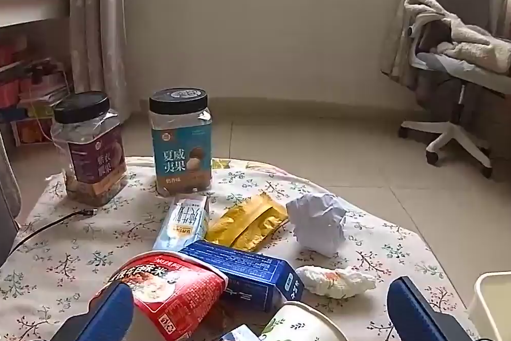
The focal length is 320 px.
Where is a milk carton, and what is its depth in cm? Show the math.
Pixel: (185, 220)
Edge pixels: (165, 217), (205, 232)
Size in the image = sqrt((205 - 165)^2 + (232 - 217)^2) = 43 px
Real size ≈ 5.5 cm
Distance = focal length * real size / size in the image = 320 * 5.5 / 43 = 40.9 cm
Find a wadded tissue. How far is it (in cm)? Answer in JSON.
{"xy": [336, 282], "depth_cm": 32.9}
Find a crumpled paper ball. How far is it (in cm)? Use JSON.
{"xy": [318, 223], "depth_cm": 38.0}
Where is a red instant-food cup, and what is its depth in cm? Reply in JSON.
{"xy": [170, 297], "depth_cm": 24.9}
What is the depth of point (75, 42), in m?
1.11
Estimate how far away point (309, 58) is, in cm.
153.9
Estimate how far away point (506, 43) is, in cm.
100.1
